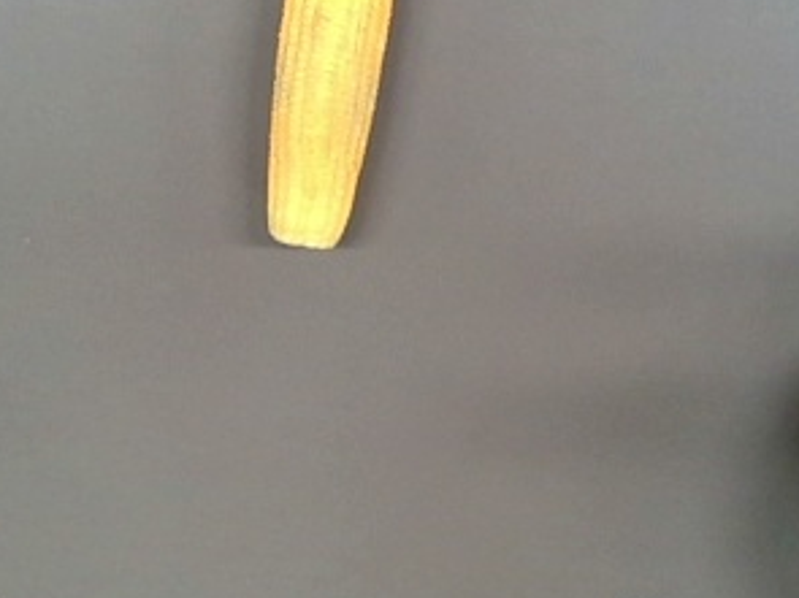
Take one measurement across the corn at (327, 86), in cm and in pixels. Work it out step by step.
True size ≈ 4.6 cm
Edges: (278, 79), (374, 93)
Apparent size = √((374 − 278)² + (93 − 79)²) = 97 px
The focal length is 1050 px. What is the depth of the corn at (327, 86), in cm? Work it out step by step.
Distance = focal length × true size / apparent size = 1050 × 4.6 / 97 = 49.8 cm
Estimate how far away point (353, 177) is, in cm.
51.3
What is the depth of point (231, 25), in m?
0.527
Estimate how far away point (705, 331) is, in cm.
57.0
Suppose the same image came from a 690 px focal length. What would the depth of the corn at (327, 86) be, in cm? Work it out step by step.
Distance = focal length × true size / apparent size = 690 × 4.6 / 97 = 32.7 cm
